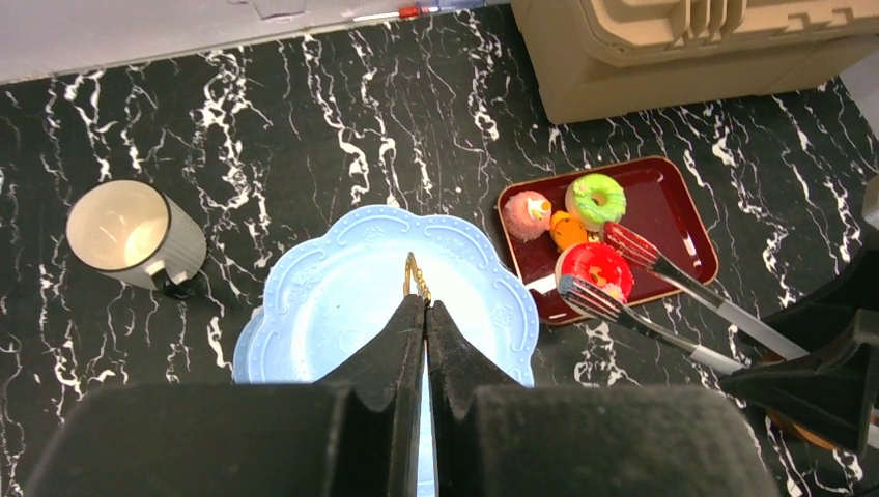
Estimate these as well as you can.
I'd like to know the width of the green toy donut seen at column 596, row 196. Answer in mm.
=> 68 millimeters
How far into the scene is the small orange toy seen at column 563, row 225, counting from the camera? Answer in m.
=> 0.506 meters
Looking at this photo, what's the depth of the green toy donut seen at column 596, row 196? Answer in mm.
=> 525 millimeters
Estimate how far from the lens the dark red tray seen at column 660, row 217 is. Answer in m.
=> 0.549 meters
